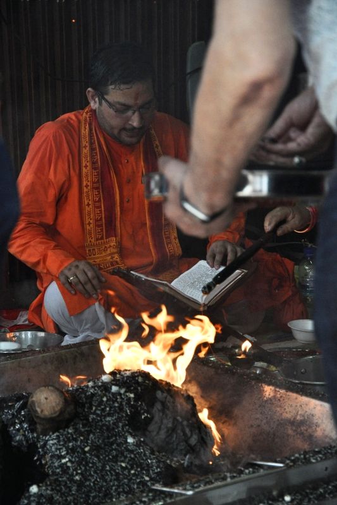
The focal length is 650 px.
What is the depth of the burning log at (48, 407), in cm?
218.9
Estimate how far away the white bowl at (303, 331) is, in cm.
423.2
